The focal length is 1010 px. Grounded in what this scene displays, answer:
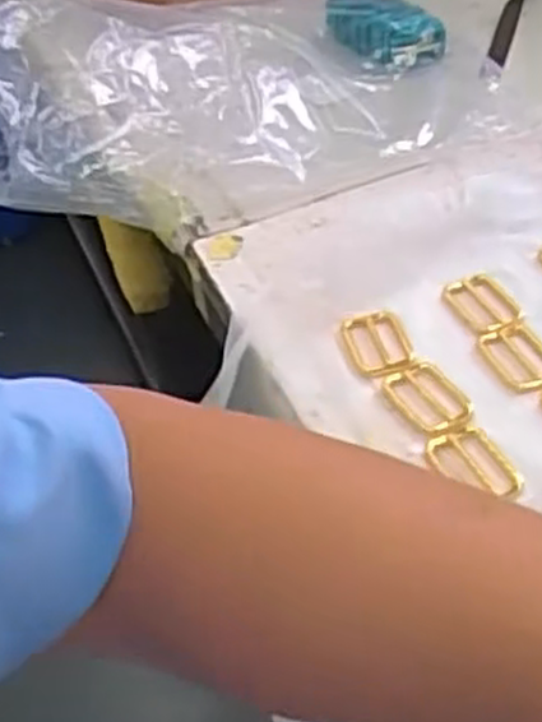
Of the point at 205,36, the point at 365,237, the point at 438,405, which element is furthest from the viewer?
the point at 205,36

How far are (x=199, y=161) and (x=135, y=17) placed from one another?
0.11m

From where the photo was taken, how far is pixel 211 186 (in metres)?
0.62

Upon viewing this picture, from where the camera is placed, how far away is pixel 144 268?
3.787ft

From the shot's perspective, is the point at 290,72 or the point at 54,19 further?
the point at 290,72

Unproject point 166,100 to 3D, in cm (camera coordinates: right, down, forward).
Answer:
(-6.3, -16.0, 62.7)

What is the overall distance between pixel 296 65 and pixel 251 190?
127mm

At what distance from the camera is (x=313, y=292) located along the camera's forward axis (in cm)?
55.9

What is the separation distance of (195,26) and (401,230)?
192mm

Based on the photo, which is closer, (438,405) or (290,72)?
(438,405)

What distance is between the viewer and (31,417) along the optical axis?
291 mm

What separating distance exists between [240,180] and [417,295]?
0.501ft

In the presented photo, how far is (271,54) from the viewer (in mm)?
677

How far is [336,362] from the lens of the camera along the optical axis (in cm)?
52.5

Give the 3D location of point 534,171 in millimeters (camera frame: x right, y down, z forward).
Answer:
(163, -117, 609)

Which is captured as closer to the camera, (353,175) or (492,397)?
(492,397)

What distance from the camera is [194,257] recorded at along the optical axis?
61.3 centimetres

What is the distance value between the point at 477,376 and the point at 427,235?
101 mm

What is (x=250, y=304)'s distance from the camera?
1.865ft

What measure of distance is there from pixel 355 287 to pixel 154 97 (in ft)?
0.60

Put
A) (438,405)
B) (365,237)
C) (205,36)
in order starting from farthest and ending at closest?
1. (205,36)
2. (365,237)
3. (438,405)

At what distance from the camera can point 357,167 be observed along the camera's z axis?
0.64 metres

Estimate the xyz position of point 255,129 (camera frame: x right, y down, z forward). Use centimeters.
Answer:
(-0.9, -14.8, 64.7)
